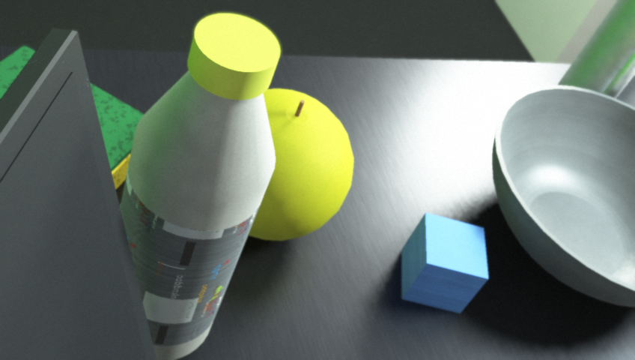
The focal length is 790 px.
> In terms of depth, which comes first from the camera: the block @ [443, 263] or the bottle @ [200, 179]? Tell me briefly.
Should be the bottle.
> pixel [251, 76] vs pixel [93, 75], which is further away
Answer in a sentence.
Pixel [93, 75] sits farther back.
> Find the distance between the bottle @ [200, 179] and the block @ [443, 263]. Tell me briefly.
approx 18.3 cm
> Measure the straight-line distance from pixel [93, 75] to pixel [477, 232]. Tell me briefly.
Estimated: 25.1 cm.
